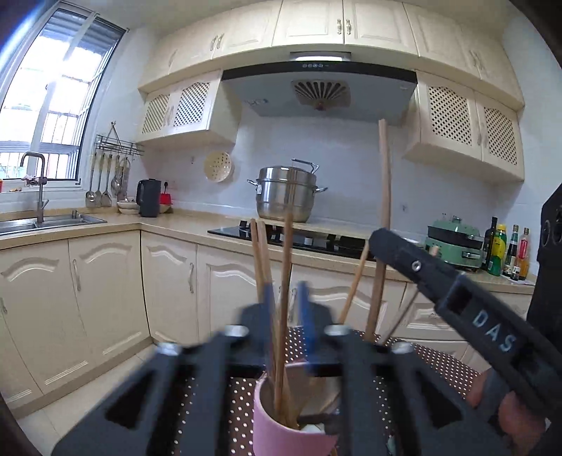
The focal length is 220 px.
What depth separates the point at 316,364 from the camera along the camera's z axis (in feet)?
0.216

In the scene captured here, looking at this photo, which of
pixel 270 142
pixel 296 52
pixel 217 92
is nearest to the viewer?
pixel 296 52

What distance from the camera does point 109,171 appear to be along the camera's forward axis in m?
1.123

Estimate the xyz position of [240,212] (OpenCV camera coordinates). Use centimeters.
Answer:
(-28.4, -14.8, 140.9)

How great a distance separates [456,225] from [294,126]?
107.6 cm

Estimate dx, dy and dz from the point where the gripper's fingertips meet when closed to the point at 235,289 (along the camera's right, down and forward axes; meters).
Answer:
(-0.188, 0.183, 0.689)

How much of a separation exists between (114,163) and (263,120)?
1125mm

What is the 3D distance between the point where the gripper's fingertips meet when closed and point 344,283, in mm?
615

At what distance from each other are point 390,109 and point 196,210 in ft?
4.703

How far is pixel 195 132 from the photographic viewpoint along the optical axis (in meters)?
1.129

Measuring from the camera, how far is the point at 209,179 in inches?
55.89

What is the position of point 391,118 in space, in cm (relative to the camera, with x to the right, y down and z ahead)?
(62.1, -66.8, 100.1)

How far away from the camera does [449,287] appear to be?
2.57 inches

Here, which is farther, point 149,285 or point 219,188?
point 219,188

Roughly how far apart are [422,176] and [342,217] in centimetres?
56.4

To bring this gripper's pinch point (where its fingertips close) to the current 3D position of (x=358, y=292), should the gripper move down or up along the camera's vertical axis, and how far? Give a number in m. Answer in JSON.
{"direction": "down", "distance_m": 0.161}

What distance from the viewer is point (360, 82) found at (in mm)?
725

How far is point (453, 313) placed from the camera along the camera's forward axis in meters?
0.060

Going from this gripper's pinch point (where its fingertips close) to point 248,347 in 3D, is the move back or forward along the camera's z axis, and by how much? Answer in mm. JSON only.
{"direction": "back", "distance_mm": 58}

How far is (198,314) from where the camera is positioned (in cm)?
89.9

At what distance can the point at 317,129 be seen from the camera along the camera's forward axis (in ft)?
3.968

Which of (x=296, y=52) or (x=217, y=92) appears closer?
(x=296, y=52)

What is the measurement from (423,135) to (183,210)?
5.330 ft

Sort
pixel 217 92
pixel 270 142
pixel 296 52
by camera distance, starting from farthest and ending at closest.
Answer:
pixel 270 142, pixel 217 92, pixel 296 52

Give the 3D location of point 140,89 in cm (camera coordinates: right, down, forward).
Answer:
(-113.0, -115.0, 113.5)

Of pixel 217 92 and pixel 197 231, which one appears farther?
pixel 217 92

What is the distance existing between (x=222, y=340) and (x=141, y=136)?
5.780 ft
